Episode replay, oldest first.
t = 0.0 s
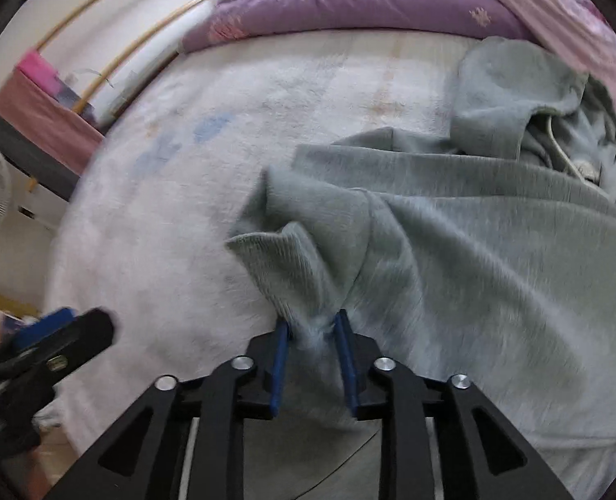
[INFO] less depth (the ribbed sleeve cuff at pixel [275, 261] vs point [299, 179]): the ribbed sleeve cuff at pixel [275, 261]
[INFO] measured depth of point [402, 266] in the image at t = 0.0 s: 0.121 m
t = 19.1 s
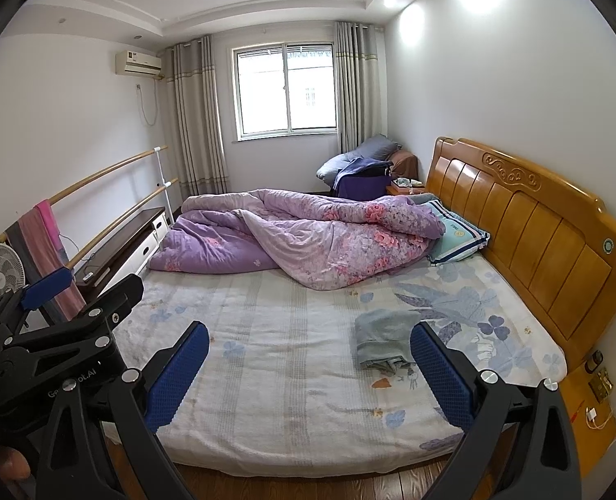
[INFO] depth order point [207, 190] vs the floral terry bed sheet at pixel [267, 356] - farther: point [207, 190]
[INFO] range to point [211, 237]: 1.182 m
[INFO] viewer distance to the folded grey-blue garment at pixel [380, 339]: 0.632 m
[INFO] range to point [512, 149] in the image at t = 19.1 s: 0.825 m
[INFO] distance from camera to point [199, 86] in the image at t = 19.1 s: 2.368 m
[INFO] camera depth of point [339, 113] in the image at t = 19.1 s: 2.674 m
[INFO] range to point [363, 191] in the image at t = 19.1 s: 2.103 m
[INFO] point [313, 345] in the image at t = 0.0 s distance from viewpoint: 0.116 m
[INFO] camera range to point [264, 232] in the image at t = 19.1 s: 1.092 m
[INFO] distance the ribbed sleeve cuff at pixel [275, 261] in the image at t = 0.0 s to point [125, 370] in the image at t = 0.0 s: 0.231 m
